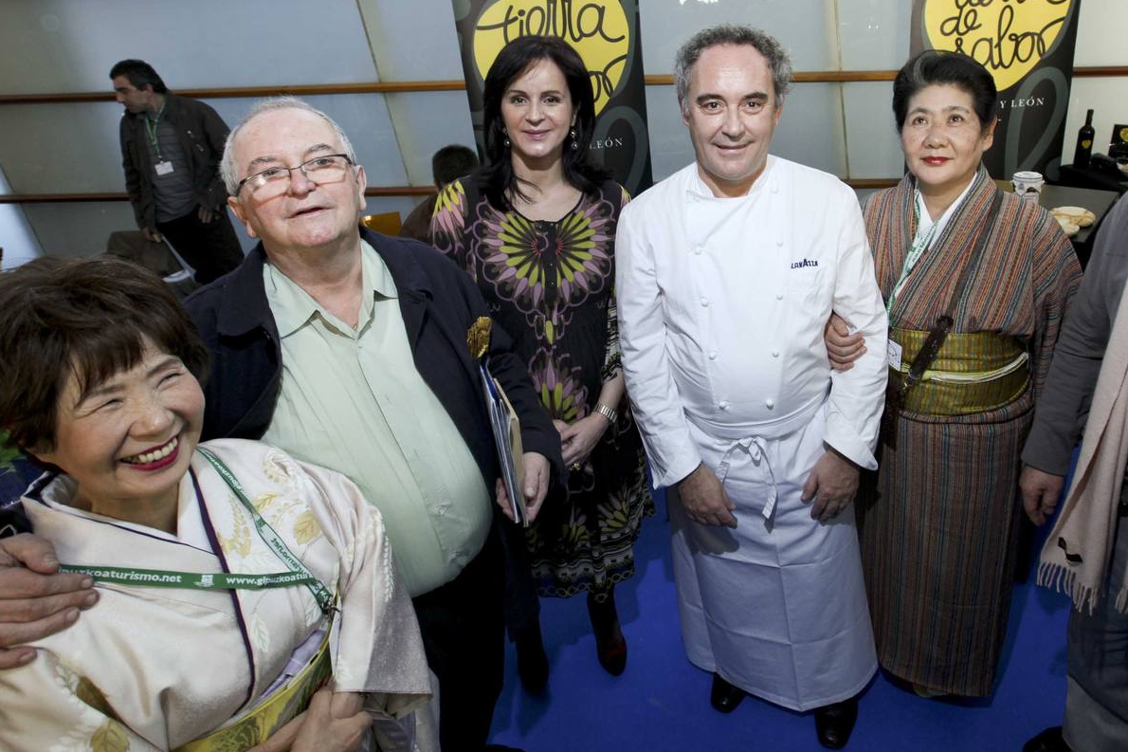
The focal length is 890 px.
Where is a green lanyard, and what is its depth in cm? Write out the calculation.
Location: (221, 579)
Edges: (61, 567), (300, 561)
Size in the image = sqrt((300 - 61)^2 + (567 - 561)^2) = 239 px
Actual size ≈ 28.2 cm
Distance = focal length * actual size / size in the image = 890 * 28.2 / 239 = 105.0 cm
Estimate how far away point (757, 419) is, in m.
1.604
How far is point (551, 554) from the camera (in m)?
1.915
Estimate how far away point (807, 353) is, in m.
1.574
